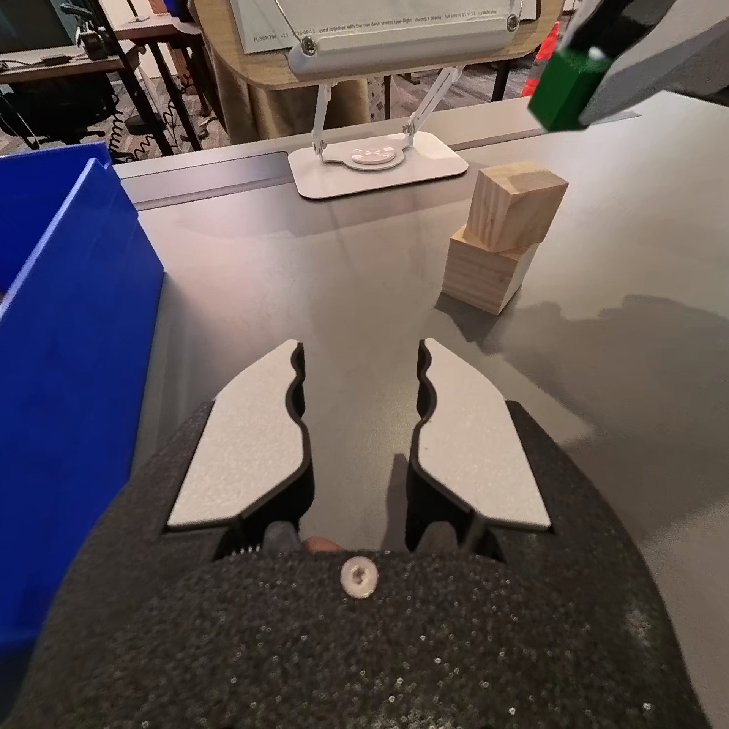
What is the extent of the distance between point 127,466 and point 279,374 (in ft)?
0.469

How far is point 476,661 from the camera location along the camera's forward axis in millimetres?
41

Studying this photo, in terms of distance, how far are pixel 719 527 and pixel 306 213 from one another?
40.8 centimetres

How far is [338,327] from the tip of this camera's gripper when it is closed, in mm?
104

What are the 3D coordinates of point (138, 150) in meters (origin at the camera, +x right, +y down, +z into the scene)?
(-1.541, -1.456, 2.081)

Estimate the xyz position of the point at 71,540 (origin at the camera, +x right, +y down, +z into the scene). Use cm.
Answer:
(-12.2, 7.3, 12.8)

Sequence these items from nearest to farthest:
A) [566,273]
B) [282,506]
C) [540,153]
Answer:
[282,506]
[566,273]
[540,153]

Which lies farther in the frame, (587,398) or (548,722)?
(587,398)

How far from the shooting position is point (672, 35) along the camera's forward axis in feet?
0.405

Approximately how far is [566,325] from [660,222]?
0.195 m

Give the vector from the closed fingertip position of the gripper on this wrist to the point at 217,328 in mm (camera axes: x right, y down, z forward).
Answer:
(-119, -20, 106)

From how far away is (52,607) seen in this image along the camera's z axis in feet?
0.160

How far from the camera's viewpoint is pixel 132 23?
5.169 feet

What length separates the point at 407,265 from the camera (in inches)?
11.31

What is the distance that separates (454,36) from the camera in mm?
270

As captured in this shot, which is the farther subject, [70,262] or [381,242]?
[381,242]

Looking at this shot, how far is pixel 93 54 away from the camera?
57.26 inches

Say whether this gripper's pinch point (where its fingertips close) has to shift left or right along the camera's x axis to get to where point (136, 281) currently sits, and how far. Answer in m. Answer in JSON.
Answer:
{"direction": "left", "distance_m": 0.172}

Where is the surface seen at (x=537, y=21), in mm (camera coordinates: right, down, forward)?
(170, -336, 299)

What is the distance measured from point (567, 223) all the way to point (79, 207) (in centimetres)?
40.1

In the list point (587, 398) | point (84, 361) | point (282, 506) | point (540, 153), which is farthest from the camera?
point (540, 153)

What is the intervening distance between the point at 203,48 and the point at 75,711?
2.073 meters

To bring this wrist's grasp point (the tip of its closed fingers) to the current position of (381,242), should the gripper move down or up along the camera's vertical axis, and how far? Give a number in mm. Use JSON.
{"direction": "up", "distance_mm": 116}

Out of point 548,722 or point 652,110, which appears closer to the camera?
point 548,722

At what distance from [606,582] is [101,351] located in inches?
9.01

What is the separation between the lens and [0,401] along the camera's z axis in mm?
107

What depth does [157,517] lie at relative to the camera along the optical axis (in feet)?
0.201
